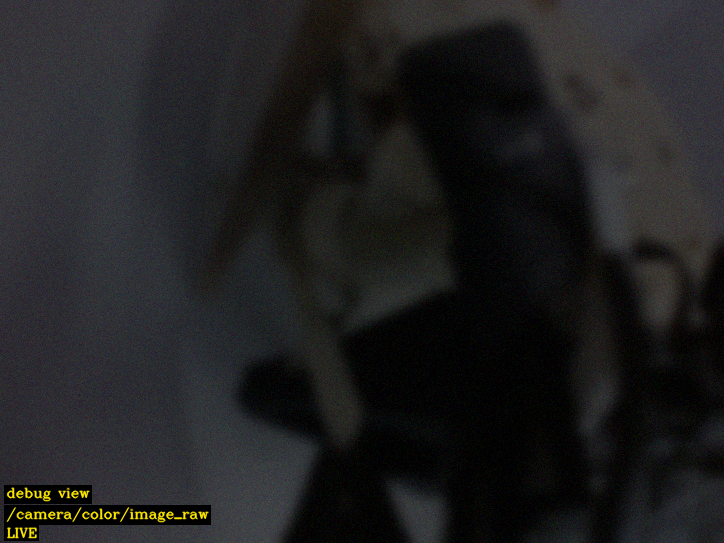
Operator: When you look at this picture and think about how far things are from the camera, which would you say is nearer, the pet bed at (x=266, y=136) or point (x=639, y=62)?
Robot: The pet bed at (x=266, y=136).
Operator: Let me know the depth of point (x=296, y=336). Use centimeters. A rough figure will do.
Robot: Approx. 26 cm.
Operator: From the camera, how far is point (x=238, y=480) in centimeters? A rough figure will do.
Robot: Approx. 20 cm.
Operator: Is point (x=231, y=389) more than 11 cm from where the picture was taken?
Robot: Yes.
